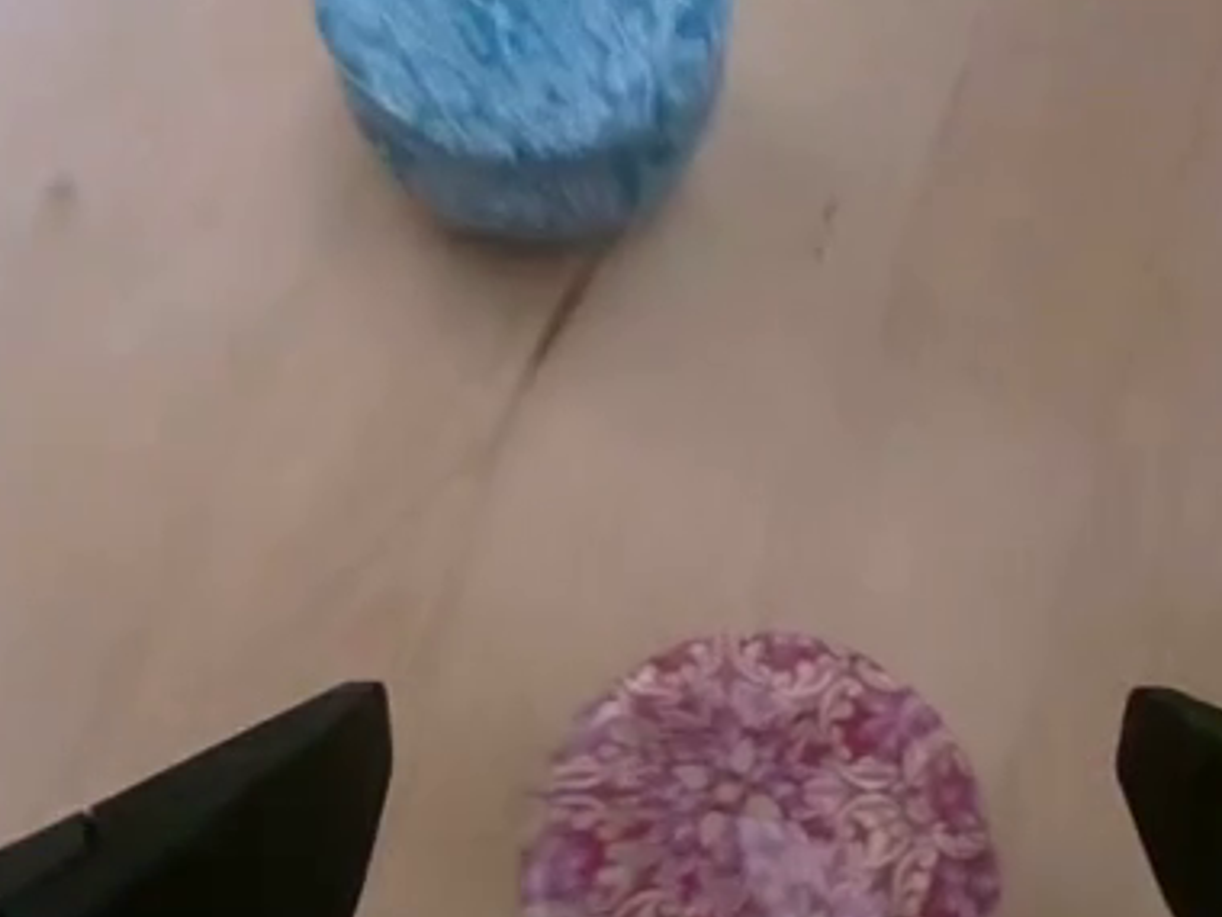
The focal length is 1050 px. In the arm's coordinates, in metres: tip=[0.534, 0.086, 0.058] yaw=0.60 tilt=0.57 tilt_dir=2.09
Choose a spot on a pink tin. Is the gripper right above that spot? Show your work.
Pink tin: at (766, 883)
Going straight down, the gripper lands at: (744, 746)
Gap right in the image ≈ 0.002 m
Gap up in the image ≈ -0.016 m
Image right, in the arm's axes = (cos(yaw), sin(yaw)) = (cos(0.60), sin(0.60)) = (0.825, 0.565)
Image up, in the arm's axes = (-sin(yaw), cos(yaw)) = (-0.565, 0.825)
Move = gap right × image right + gap up × image up = 0.002 × (0.825, 0.565) + (-0.016) × (-0.565, 0.825) = (0.011, -0.012) m
New position = tip + move = (0.534, 0.086) + (0.011, -0.012) = (0.545, 0.074) m
Length of the move = √(0.011² + (-0.012)²) = 0.016 m
Lined up (within 0.02 m)? 0.016 < 0.02, so yes
